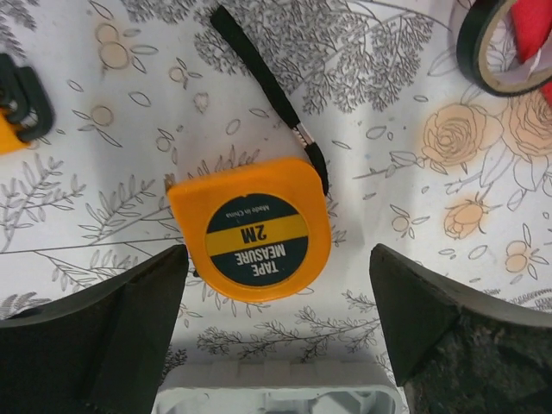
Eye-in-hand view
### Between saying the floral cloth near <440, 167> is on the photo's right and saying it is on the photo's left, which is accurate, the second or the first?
The first.

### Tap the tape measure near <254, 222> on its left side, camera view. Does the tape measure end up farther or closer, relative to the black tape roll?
Closer.

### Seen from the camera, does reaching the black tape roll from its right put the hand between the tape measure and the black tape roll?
No.

